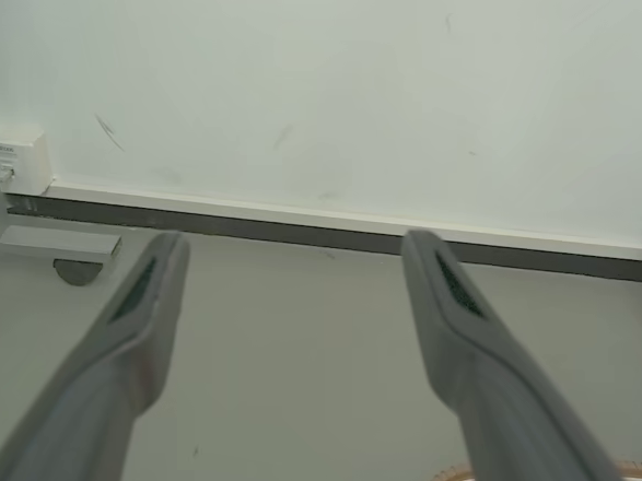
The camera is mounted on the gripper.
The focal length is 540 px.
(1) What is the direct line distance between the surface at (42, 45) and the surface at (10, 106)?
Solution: Approximately 122 millimetres.
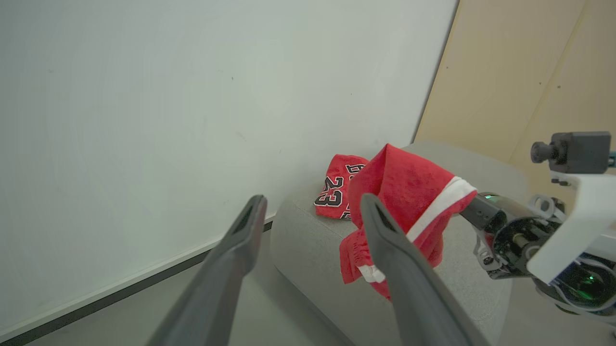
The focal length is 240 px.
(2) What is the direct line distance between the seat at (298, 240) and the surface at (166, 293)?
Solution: Approximately 462 millimetres.
